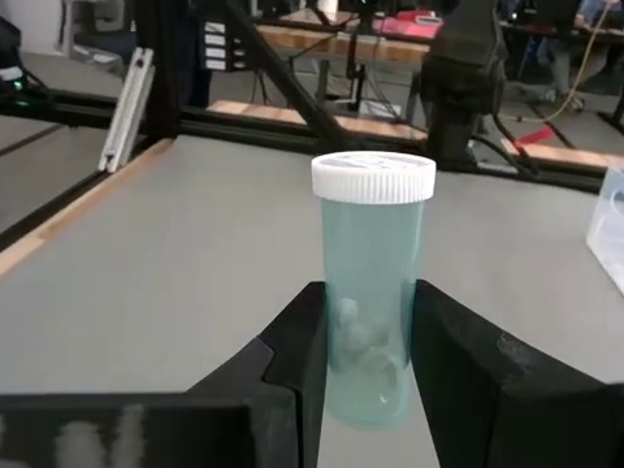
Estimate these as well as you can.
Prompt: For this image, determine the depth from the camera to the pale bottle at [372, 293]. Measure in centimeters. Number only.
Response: 9.0

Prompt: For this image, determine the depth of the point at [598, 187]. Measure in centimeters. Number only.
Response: 48.5

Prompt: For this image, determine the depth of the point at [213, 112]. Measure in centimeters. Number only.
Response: 58.8

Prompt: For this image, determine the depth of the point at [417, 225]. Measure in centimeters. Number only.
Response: 8.9

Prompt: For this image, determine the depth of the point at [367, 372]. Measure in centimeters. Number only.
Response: 9.5

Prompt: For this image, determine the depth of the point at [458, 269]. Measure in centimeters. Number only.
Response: 34.7

